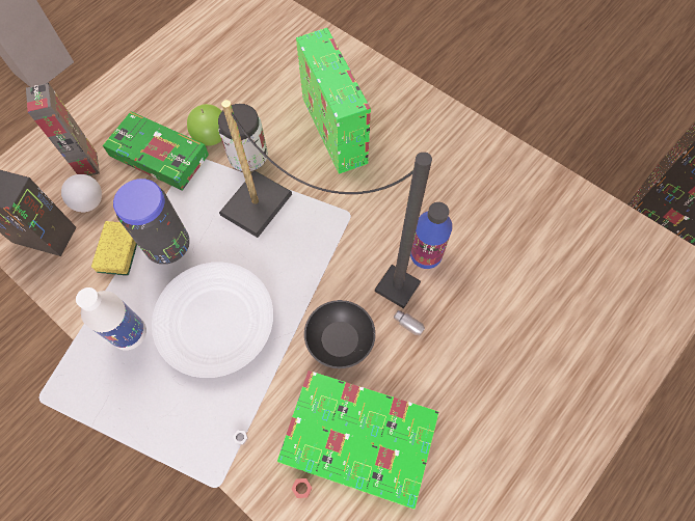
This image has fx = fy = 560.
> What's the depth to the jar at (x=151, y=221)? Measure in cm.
~83.8cm
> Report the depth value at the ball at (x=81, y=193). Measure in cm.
~95.5cm
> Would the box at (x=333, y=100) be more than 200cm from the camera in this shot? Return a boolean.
False
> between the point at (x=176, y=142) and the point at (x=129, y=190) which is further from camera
The point at (x=176, y=142)
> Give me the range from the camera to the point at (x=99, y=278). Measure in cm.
~95.2cm
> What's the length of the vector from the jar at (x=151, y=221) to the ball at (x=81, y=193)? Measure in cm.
~20.8cm
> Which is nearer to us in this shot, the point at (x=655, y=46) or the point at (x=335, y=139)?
The point at (x=335, y=139)
